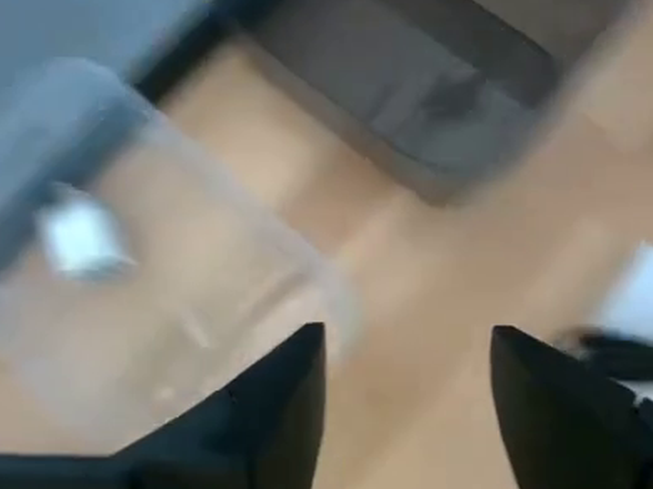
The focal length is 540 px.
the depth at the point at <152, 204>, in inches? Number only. 13
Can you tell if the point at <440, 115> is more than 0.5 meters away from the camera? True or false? False
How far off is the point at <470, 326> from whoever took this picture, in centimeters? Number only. 30
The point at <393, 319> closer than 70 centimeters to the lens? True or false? True
